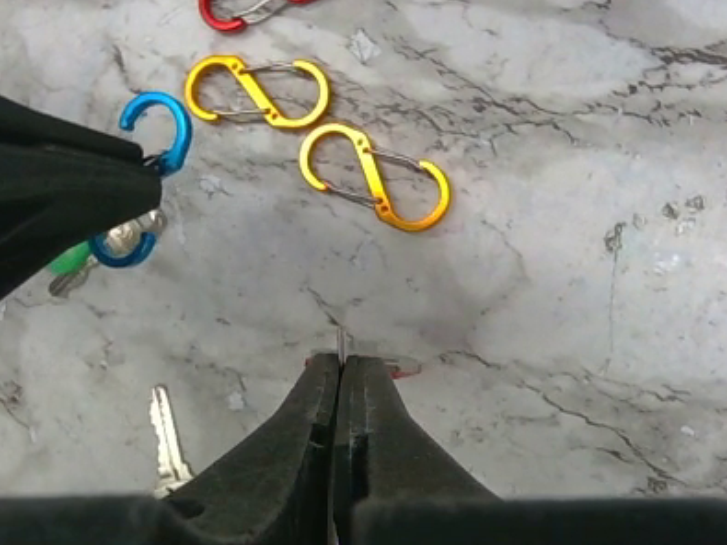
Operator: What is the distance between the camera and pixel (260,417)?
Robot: 240 mm.
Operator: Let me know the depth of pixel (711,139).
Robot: 203 mm.
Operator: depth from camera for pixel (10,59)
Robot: 271 mm.
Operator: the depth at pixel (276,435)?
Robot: 99 mm.
